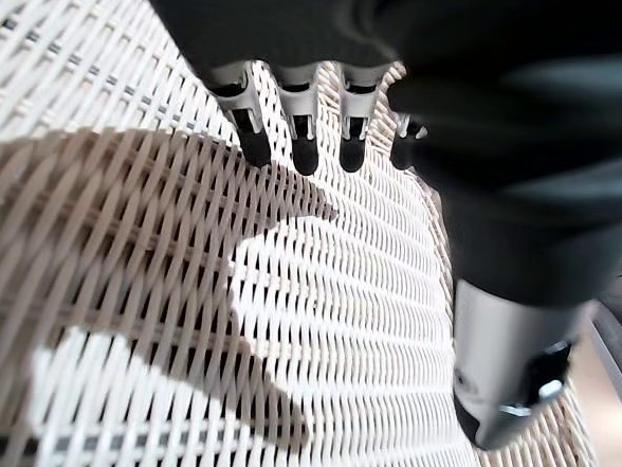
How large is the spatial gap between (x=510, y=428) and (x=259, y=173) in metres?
0.133

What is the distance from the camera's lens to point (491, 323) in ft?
0.212

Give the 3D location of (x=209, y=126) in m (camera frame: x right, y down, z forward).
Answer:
(-0.043, -0.045, 0.144)

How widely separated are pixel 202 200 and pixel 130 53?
0.059m

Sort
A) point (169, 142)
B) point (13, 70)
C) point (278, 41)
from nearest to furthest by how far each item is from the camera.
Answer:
point (278, 41), point (13, 70), point (169, 142)

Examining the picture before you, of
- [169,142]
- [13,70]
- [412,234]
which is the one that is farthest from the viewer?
[412,234]

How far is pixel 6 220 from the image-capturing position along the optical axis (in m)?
0.082

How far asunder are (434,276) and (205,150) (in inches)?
7.29

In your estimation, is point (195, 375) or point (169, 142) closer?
point (195, 375)

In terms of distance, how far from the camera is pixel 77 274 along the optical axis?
3.47 inches

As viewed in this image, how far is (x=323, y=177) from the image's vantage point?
0.195 meters

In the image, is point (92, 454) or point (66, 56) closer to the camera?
point (92, 454)

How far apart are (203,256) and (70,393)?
54mm

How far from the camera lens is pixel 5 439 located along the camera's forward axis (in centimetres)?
6.7

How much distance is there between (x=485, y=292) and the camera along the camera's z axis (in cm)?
6.3

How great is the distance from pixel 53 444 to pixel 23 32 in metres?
0.115

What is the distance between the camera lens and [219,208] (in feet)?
0.435

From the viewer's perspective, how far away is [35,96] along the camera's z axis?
0.098 metres

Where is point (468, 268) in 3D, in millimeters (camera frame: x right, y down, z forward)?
(30, 7, 63)

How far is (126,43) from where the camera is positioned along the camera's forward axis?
12.7 cm

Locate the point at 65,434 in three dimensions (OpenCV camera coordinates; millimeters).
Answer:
(-57, 47, 73)

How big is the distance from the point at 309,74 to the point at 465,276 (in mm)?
80

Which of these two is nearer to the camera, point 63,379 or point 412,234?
point 63,379
